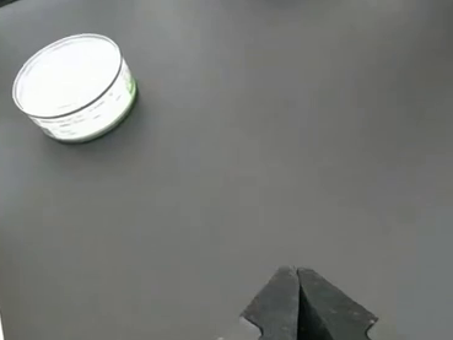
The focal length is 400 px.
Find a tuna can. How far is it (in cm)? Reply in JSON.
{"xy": [75, 84], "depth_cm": 29.1}
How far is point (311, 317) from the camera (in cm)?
8.2
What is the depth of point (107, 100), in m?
0.288
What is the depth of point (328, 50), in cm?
30.9
